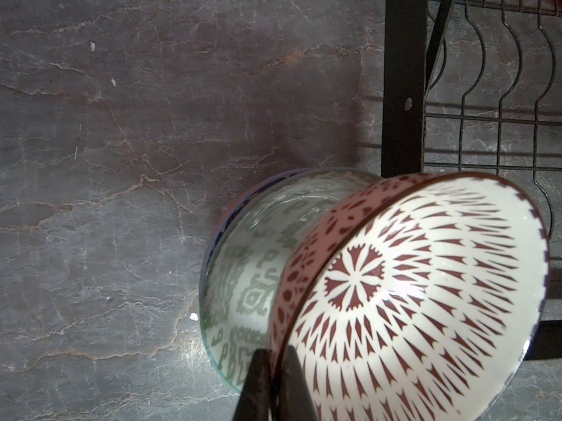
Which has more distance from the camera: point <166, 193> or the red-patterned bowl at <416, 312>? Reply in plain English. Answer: Farther: point <166, 193>
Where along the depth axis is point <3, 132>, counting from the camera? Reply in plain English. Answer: The depth is 8.3 inches.
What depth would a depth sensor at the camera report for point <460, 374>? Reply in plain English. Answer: 5.4 inches or so.
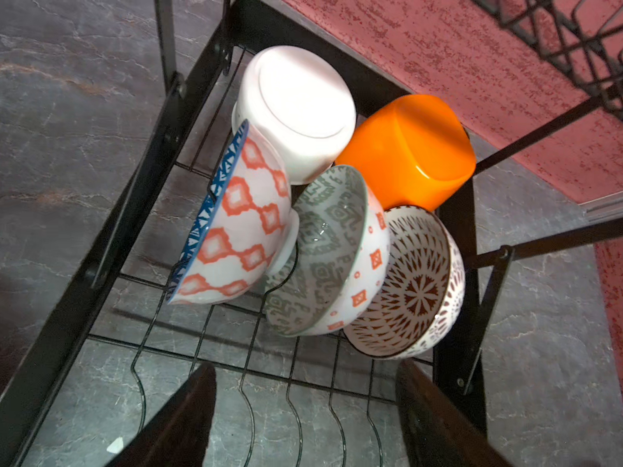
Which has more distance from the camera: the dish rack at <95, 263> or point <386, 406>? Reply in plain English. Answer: Farther: point <386, 406>
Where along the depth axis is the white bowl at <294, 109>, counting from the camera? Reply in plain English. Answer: The depth is 8.1 inches.
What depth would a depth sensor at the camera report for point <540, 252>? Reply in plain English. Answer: 7.8 inches or so.
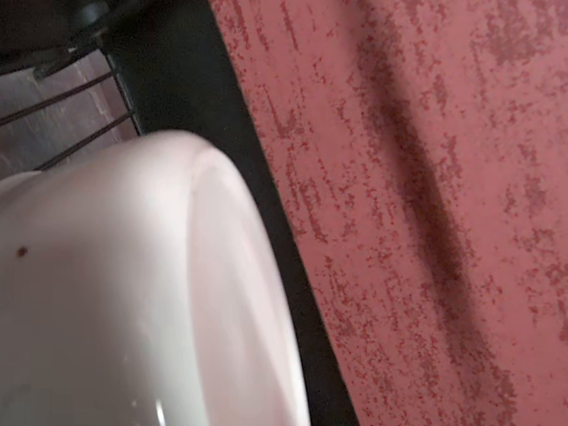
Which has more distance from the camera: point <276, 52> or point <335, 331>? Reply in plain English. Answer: Farther: point <335, 331>
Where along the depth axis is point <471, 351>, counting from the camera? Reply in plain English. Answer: The depth is 15.2 inches.
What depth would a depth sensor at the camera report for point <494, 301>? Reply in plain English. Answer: 14.5 inches or so.
